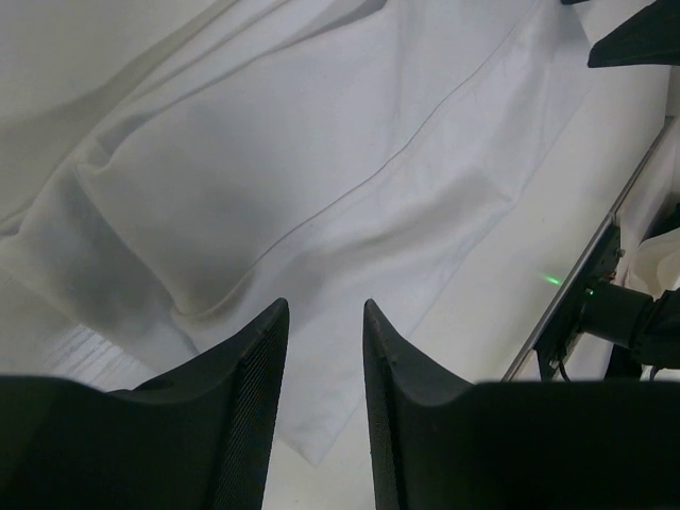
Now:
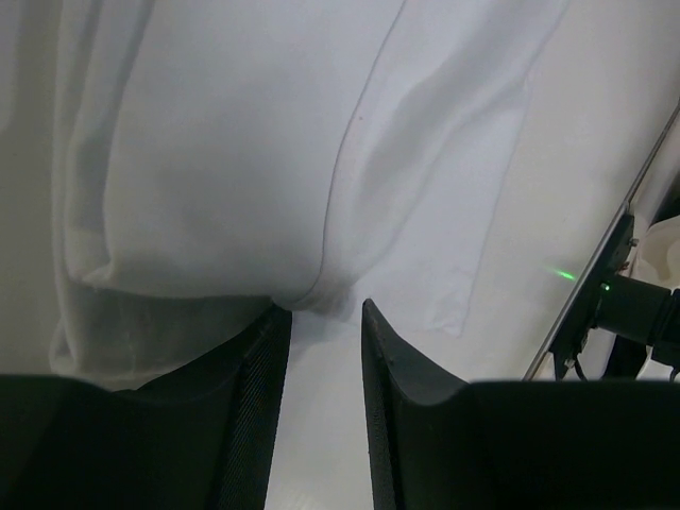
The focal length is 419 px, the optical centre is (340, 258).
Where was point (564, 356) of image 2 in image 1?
[549, 356]
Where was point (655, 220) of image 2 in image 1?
[646, 237]
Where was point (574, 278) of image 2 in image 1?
[558, 283]
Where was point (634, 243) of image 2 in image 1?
[621, 254]
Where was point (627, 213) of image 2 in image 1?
[613, 224]
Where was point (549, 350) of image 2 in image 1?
[535, 351]
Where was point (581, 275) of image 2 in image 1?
[565, 280]
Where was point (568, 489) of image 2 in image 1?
on the gripper
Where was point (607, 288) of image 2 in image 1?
[591, 293]
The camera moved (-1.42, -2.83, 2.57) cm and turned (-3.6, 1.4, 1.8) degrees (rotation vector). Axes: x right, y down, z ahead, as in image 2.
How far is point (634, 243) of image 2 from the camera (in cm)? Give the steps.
In image 1: (621, 254)
Lens distortion: small
With the camera's turn undone = (621, 254) rotated by (3.6, -1.4, -1.8) degrees = (607, 219)
Disparity in x = 607 - 634 = -27 px
Pixels from centre = 607 - 340 = 267 px
Depth = (focal length * move right - pixels from centre * move ahead) / disparity = (419 * (-1.42) - 267 * 2.57) / (-27) = (-594.98 - 686.19) / (-27) = -1281.17 / (-27) = 47.5 cm
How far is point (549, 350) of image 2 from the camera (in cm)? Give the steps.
In image 1: (535, 351)
Lens distortion: small
With the camera's turn undone = (535, 351) rotated by (3.6, -1.4, -1.8) degrees = (523, 317)
Disparity in y = 317 - 350 = -33 px
Pixels from centre = 317 - 258 = 59 px
Depth = (focal length * move down - pixels from centre * move ahead) / disparity = (419 * (-2.83) - 59 * 2.57) / (-33) = (-1185.77 - 151.63) / (-33) = -1337.4 / (-33) = 40.5 cm
